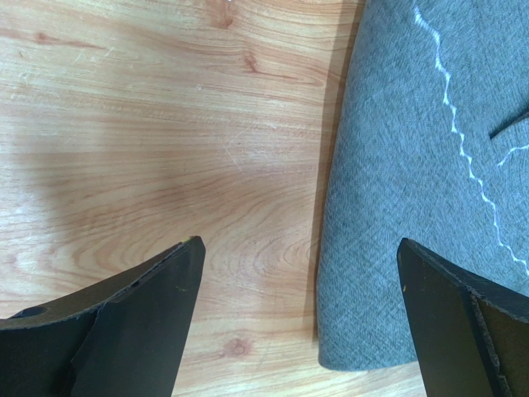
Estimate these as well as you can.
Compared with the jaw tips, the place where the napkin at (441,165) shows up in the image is higher.
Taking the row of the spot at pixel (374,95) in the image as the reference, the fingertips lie below it.
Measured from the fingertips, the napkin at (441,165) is 11.9 cm away.
